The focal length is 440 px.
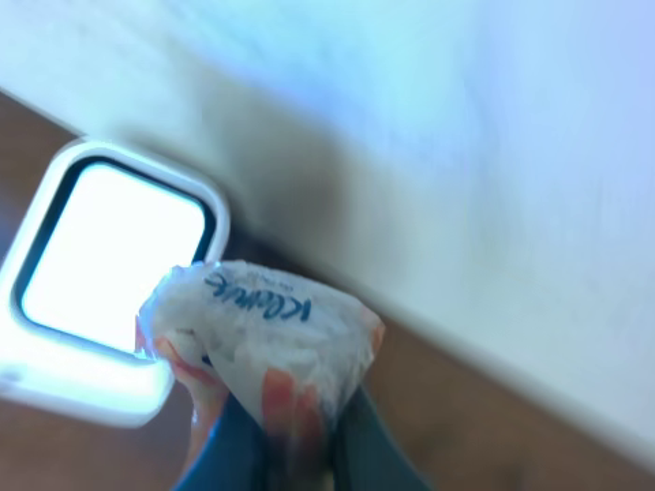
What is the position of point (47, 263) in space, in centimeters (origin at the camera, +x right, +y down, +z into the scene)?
(-12.3, 0.8, 18.2)

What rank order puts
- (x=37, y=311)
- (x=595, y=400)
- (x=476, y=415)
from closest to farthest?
(x=37, y=311) → (x=476, y=415) → (x=595, y=400)

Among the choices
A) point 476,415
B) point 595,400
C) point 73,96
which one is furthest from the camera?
point 595,400

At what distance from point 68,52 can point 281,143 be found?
12.3 cm

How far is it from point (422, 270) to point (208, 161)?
0.16 meters

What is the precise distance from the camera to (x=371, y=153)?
23.2 centimetres

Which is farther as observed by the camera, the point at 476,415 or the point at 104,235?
the point at 476,415

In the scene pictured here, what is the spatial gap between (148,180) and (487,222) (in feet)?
0.59

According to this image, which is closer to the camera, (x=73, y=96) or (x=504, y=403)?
(x=73, y=96)

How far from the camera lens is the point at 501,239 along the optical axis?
0.862ft

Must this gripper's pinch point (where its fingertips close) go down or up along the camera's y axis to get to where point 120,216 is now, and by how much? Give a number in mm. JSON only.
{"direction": "up", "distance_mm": 48}

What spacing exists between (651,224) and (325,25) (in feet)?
0.59

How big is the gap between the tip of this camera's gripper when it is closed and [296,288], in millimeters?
26

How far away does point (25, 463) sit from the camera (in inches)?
8.22

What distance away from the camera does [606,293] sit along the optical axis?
27.8cm

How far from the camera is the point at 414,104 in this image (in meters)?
0.20

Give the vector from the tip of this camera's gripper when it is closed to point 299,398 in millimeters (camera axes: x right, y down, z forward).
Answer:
(5, -10, -23)

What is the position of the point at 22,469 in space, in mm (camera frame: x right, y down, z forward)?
(-153, 113, 207)

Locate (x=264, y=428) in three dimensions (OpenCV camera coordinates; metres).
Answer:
(-0.010, 0.029, 0.070)

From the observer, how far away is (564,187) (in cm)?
22.0

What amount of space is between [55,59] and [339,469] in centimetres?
25.9

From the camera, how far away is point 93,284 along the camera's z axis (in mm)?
188

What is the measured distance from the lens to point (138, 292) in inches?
7.72

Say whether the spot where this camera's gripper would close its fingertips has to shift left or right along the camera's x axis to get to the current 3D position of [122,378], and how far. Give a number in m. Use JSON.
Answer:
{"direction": "left", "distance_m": 0.082}

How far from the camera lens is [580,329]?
0.32 m

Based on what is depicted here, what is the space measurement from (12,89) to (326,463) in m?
0.30
